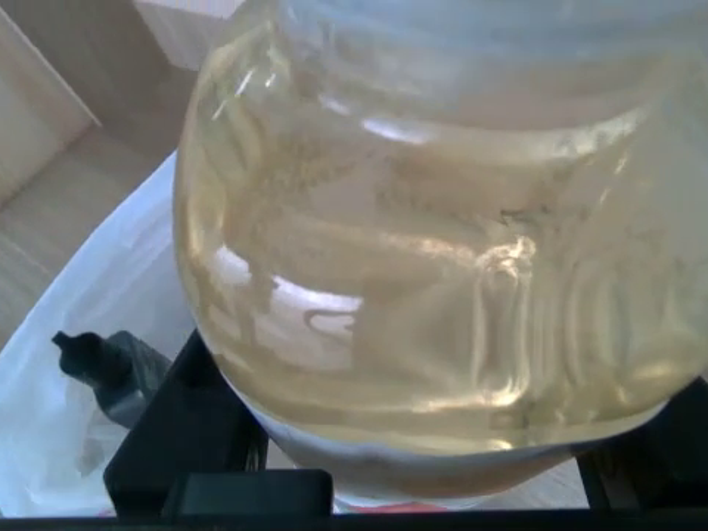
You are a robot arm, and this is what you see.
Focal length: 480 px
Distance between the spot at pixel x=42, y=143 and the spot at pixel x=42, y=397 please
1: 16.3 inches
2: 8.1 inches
1
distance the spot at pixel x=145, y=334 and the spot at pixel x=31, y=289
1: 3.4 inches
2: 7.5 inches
2
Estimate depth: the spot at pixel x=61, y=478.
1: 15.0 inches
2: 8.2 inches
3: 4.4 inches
1
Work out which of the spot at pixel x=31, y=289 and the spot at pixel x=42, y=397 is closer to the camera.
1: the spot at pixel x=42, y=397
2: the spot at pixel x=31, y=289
1
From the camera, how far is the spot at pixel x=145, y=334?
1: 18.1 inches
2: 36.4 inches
1
